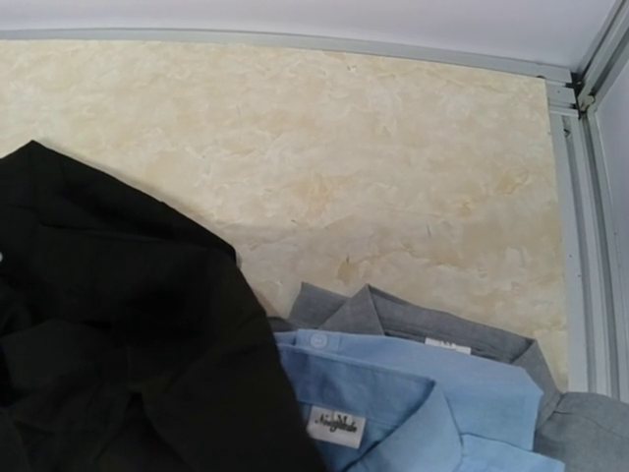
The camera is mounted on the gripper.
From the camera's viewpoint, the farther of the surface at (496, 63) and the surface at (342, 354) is the surface at (496, 63).
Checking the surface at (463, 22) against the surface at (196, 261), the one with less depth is the surface at (196, 261).
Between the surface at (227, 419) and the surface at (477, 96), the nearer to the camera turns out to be the surface at (227, 419).
